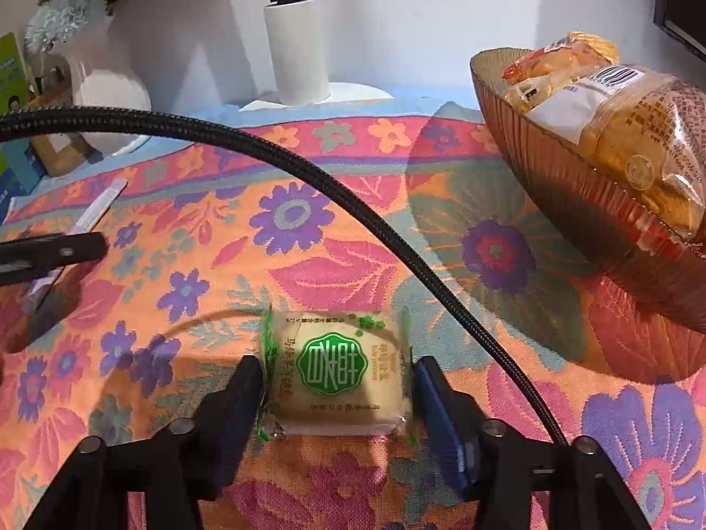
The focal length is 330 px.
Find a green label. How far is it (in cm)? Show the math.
Pixel: (332, 364)
Endpoints: (300, 375), (363, 353)
Size in pixels = sqrt((363 - 300)^2 + (375 - 353)^2) = 67 px
Actual size ≈ 2.2 cm
Depth = focal length * actual size / size in pixels = 330 * 2.2 / 67 = 10.8 cm
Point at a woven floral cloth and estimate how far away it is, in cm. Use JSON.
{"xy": [324, 526], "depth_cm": 9.0}
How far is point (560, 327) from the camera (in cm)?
12.2
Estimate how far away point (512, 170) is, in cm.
14.4
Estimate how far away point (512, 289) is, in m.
0.14
